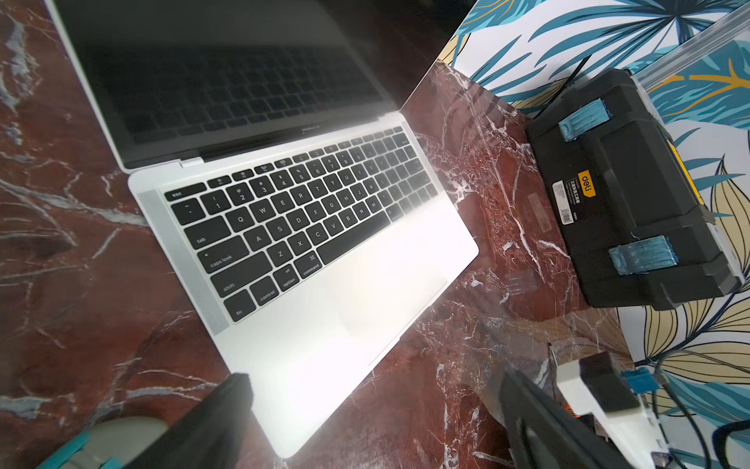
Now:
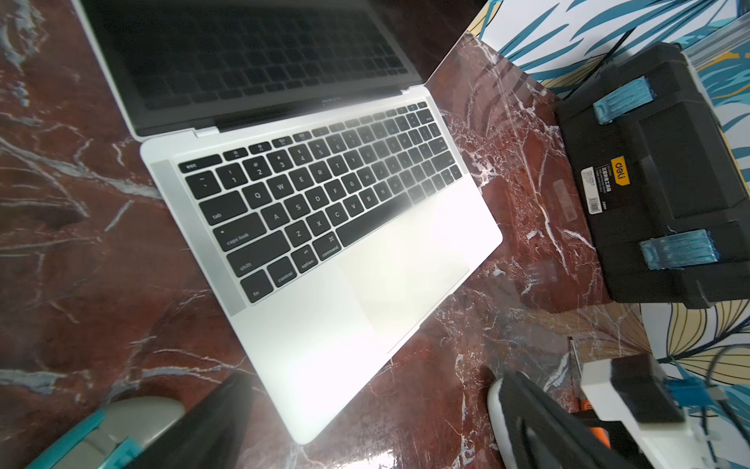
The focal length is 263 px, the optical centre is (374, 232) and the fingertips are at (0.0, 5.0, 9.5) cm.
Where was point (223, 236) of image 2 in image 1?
[207, 259]
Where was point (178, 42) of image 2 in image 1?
[165, 81]
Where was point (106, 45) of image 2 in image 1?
[98, 86]
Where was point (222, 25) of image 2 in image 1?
[207, 64]
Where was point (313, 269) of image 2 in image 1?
[294, 287]
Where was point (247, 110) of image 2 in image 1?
[231, 141]
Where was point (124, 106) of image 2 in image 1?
[113, 142]
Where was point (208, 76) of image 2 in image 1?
[194, 111]
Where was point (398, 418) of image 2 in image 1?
[381, 429]
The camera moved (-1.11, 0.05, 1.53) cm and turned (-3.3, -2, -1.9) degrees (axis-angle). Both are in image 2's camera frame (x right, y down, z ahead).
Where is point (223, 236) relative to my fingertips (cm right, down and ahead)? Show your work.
Match in image 1: (207, 259)
Lens distortion: small
Without the rotation = (207, 259) rotated by (3.3, 2, 1.9) degrees = (220, 238)
Disparity in x = 220 − 223 = -3 px, too small to triangulate
Estimated depth ≈ 17.8 cm
Right of the camera = (x − centre x) × depth ÷ focal length = (223 − 374) × 17.8 ÷ 263 = -10.2 cm
Down from the camera = (y − centre y) × depth ÷ focal length = (236 − 232) × 17.8 ÷ 263 = 0.3 cm
From the fingertips = (right, down, depth) − fingertips = (-10.2, 0.3, 17.8) − (0.0, 5.0, 9.5) = (-10.2, -4.7, 8.3) cm
Between the fingers? no
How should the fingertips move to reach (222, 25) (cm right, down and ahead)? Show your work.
Match in image 1: (207, 64)
Lens distortion: small, but non-square pixels can throw off triangulation
Estimated depth ≈ 13.9 cm
Right of the camera ≈ -8.1 cm
Down from the camera ≈ -10.3 cm
From the fingertips = (right, down, depth) − fingertips = (-8.1, -10.3, 13.9) − (0.0, 5.0, 9.5) = (-8.1, -15.3, 4.4) cm
Between the fingers? no
